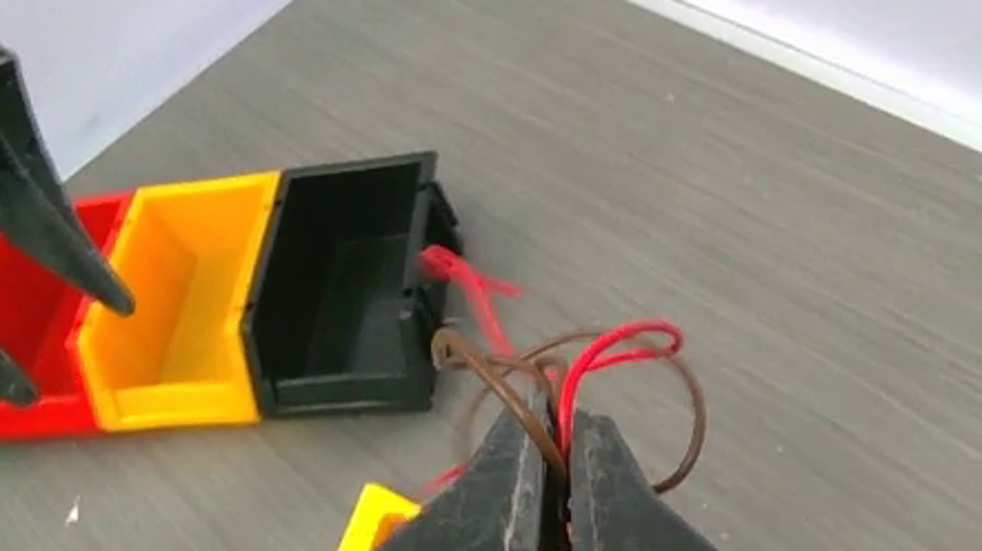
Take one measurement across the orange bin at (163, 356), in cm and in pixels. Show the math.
True size ≈ 18.6 cm
Edge pixels: (163, 428), (183, 182)
Size in the image = sqrt((183 - 163)^2 + (428 - 182)^2) = 247 px
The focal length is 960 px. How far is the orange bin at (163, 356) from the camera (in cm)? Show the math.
Depth = focal length * true size / size in the image = 960 * 18.6 / 247 = 72.3 cm
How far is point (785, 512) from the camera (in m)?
0.56
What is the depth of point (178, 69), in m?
0.99
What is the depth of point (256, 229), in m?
0.68
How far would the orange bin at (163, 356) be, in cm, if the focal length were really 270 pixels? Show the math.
Depth = focal length * true size / size in the image = 270 * 18.6 / 247 = 20.3 cm
